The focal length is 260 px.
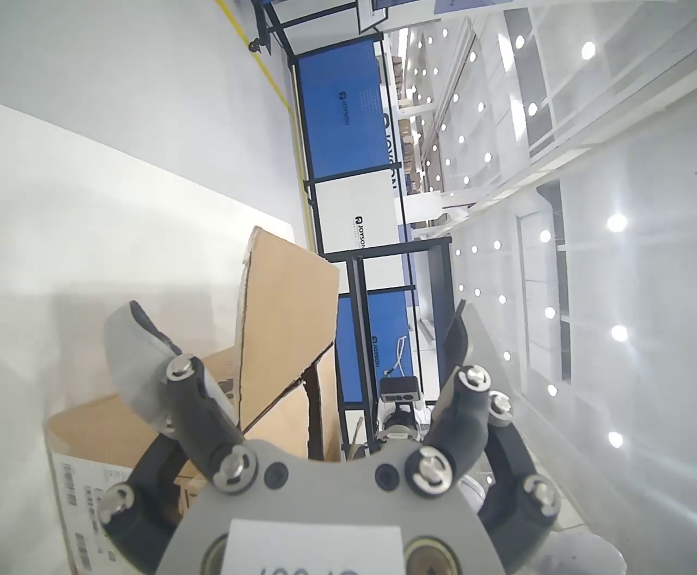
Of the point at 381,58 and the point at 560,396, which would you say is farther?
the point at 560,396

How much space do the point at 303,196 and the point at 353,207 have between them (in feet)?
1.996

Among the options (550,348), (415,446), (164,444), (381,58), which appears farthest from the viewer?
(550,348)

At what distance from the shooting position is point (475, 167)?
5179mm

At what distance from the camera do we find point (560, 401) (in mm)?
4194

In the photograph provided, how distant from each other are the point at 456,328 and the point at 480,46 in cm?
618.4

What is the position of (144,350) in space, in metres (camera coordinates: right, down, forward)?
(-0.062, 0.019, 0.084)

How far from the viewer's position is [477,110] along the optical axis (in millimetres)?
4661

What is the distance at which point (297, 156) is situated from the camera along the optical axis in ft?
9.851

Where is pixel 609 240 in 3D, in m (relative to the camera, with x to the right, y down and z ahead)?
(3.903, -0.725, 3.414)

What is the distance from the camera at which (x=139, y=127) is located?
104.2 centimetres

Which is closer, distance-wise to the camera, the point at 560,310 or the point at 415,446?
the point at 415,446

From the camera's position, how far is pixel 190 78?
1356 millimetres

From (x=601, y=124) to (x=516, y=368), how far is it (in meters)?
4.226

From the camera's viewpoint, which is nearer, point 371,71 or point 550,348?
point 371,71

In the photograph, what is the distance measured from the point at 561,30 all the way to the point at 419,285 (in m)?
4.008

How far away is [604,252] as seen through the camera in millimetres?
3493

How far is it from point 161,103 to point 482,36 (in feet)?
17.568

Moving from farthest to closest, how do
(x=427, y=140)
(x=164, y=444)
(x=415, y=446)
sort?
(x=427, y=140), (x=164, y=444), (x=415, y=446)

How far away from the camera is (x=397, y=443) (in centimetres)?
6.4

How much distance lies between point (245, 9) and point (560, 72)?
413.5cm

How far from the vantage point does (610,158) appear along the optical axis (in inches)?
130.69

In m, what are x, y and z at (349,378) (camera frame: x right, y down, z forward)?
(0.203, 1.031, 3.111)
